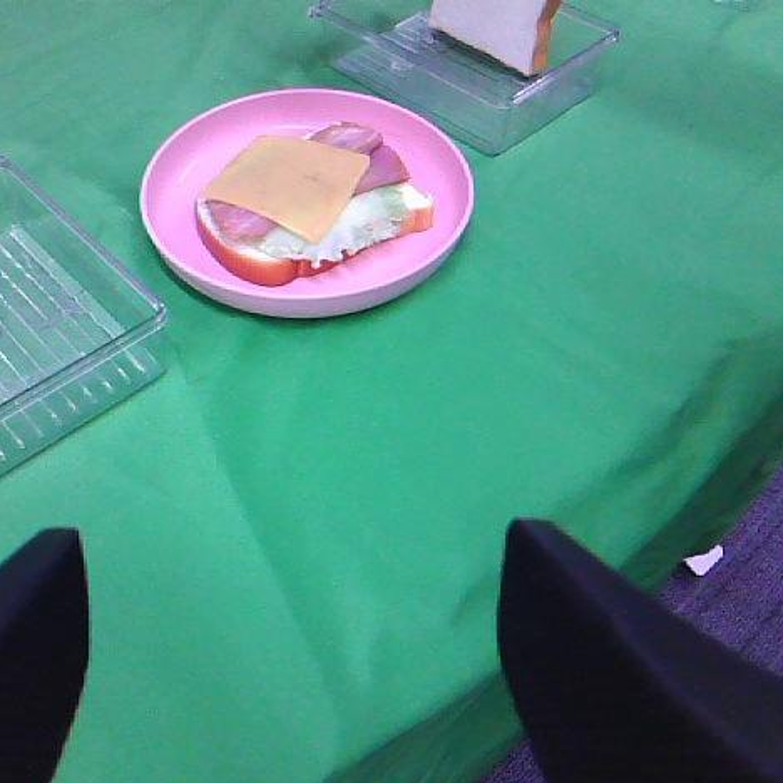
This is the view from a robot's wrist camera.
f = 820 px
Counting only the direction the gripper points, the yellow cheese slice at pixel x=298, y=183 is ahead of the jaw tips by 16.8 in.
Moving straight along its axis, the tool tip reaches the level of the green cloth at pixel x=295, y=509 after 10.0 in.
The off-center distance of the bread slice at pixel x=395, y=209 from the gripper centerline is 2.8 in right.
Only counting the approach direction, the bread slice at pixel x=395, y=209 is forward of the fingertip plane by 16.2 in.
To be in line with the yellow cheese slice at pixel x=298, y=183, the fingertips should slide 0.5 in right.
